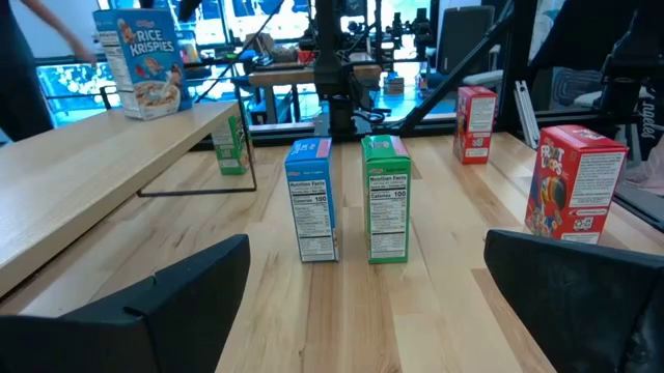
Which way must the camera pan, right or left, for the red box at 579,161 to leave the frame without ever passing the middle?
Left.
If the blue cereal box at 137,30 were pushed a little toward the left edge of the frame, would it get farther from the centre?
Yes.
